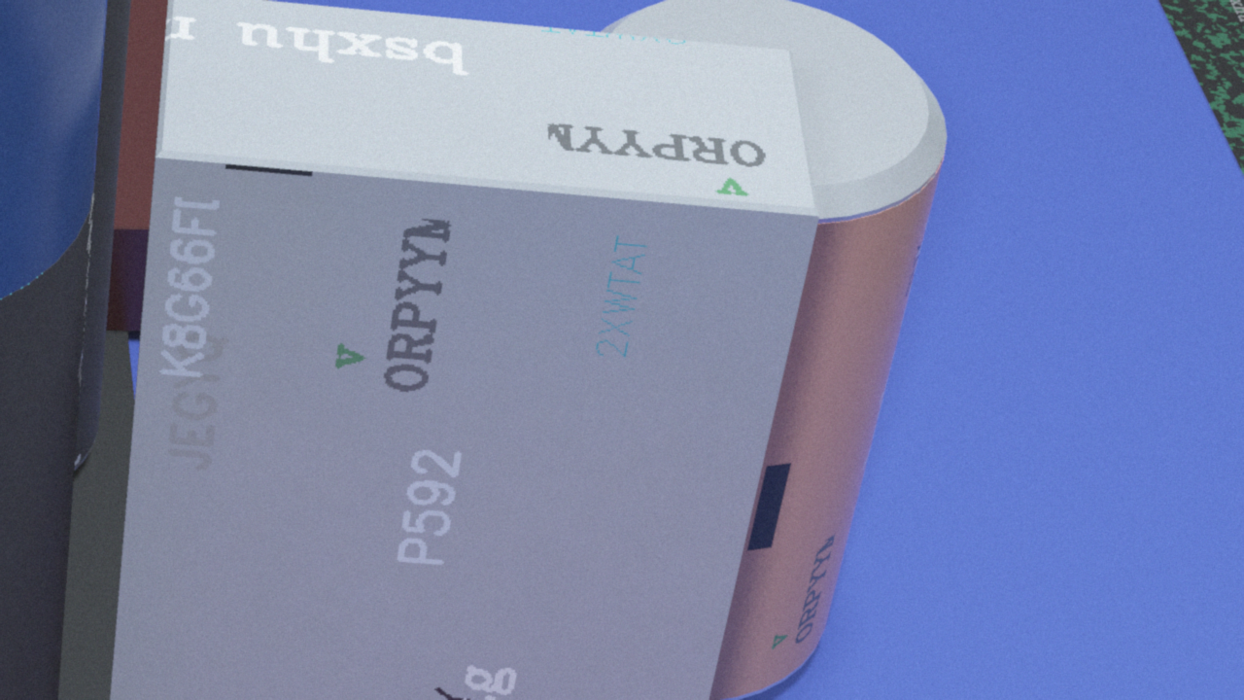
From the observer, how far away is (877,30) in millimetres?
864

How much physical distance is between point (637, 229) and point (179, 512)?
0.280 feet

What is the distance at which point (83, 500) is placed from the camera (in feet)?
2.247

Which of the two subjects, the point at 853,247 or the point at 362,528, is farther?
the point at 853,247

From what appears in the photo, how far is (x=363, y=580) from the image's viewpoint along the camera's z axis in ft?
1.790

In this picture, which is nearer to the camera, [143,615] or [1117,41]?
[143,615]

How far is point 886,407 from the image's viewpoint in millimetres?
749

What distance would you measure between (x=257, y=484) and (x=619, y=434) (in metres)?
0.055

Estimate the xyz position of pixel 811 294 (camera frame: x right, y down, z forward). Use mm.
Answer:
(32, -10, 605)

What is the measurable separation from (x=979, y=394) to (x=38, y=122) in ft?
1.059

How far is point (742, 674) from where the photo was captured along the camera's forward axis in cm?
66.2

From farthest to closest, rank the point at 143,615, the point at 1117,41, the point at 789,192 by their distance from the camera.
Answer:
the point at 1117,41, the point at 143,615, the point at 789,192

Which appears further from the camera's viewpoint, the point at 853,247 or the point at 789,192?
the point at 853,247

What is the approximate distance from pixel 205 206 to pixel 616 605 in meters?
0.098

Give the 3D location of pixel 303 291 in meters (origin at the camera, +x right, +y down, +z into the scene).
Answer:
(-0.046, -0.008, 0.510)

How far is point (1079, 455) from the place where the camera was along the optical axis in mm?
746

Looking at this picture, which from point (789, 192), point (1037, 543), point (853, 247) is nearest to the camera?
point (789, 192)

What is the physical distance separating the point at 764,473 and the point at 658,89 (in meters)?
0.123

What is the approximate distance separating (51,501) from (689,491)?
9.6 cm

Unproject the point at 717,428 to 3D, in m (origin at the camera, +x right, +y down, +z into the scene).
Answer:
(0.014, 0.012, 0.530)

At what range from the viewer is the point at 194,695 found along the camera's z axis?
559mm

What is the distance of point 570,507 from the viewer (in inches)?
21.20

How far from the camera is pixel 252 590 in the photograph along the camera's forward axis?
0.546 m
